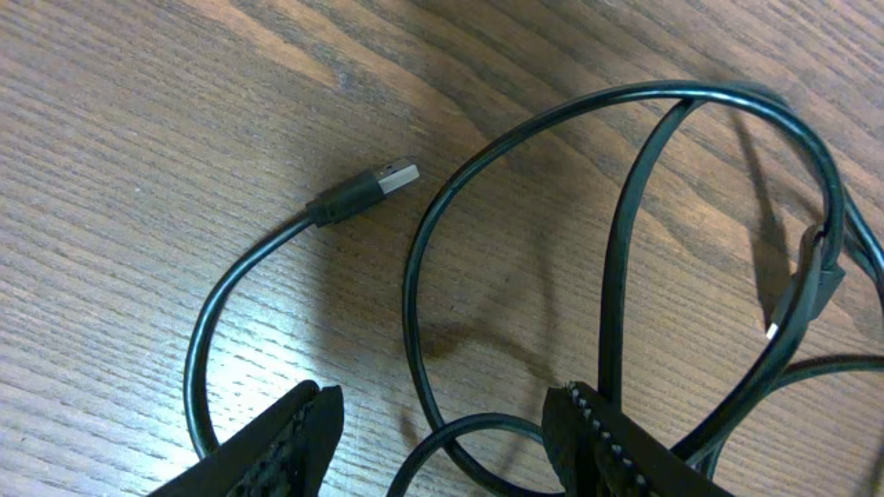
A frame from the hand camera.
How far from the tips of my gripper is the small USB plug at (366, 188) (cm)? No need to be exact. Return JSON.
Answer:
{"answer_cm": 7}
